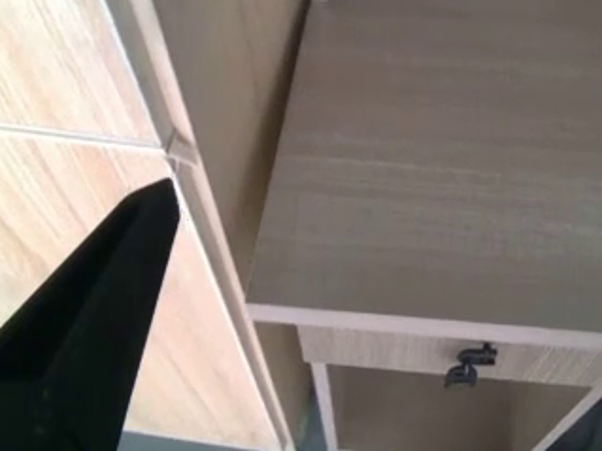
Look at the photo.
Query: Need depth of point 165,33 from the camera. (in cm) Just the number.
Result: 32.1
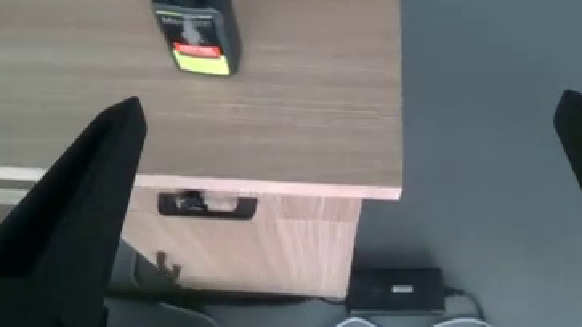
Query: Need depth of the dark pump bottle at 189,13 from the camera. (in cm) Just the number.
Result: 43.6
